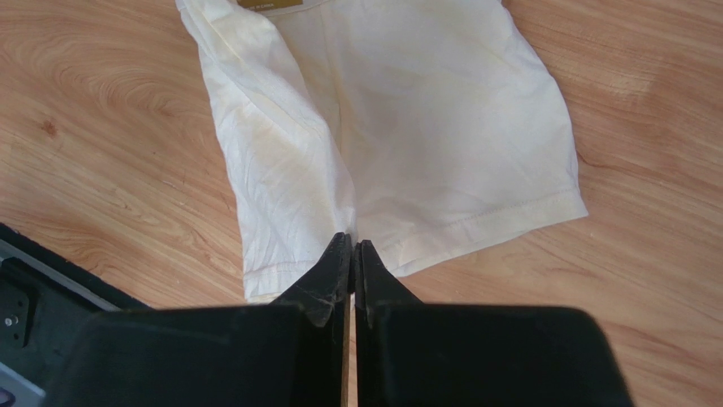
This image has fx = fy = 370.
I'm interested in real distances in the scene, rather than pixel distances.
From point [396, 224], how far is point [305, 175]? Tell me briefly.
Around 7.0 cm, point to point.
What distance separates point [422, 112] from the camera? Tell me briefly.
Maybe 23.2 cm.
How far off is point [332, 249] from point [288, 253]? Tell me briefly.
Roughly 13.7 cm in a straight line.
